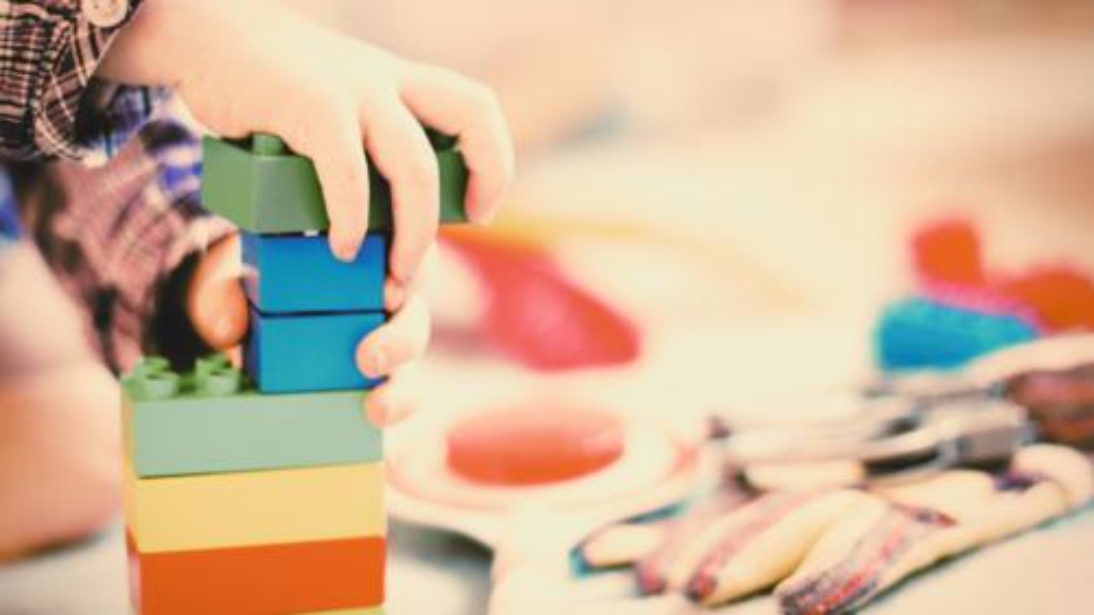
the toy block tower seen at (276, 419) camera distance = 54.7 cm
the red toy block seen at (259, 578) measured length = 6.3 cm
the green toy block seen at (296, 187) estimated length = 6.4 cm
